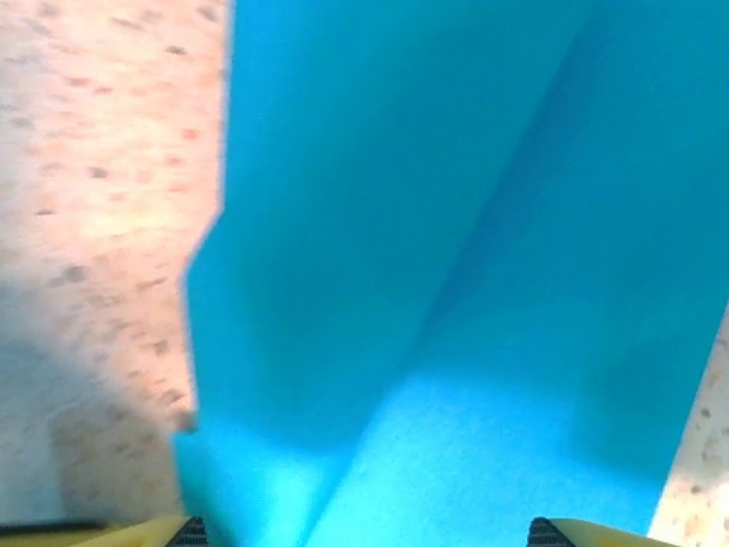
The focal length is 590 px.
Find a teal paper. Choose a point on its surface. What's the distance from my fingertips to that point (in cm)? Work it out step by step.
Where the fingertips would meet: pixel (369, 546), depth ≈ 9.3 cm
Teal paper: pixel (457, 294), depth ≈ 11.0 cm
Ahead = object depth − fingertip depth = 11.0 − 9.3 = 1.7 cm
Right of the fingertips ≈ 1.7 cm
Down from the fingertips ≈ -4.1 cm
Distance = √(ahead² + right² + down²) = √(1.7² + 1.7² + (-4.1)²) = 4.8 cm
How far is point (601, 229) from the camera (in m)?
0.10
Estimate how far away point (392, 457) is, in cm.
12.4
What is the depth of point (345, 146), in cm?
11.0
